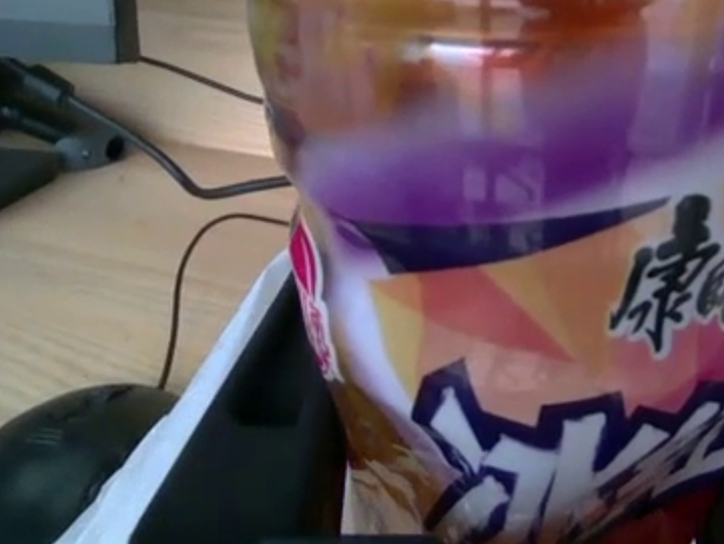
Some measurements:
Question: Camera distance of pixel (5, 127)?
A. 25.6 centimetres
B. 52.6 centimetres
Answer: B

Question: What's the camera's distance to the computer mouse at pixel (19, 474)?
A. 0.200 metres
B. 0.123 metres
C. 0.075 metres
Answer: A

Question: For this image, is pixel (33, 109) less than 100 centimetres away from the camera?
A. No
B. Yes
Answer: B

